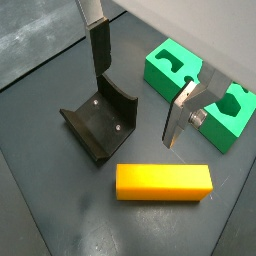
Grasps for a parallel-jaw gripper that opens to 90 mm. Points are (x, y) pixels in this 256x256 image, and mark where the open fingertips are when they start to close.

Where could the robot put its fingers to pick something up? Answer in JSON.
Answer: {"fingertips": [[144, 162], [172, 211]]}

